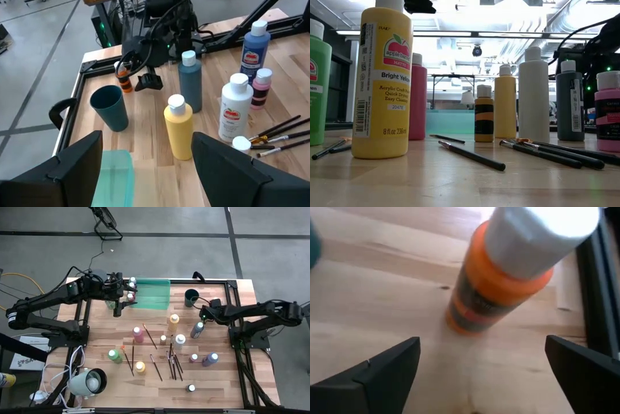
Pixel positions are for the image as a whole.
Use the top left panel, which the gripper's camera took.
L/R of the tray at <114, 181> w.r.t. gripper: left
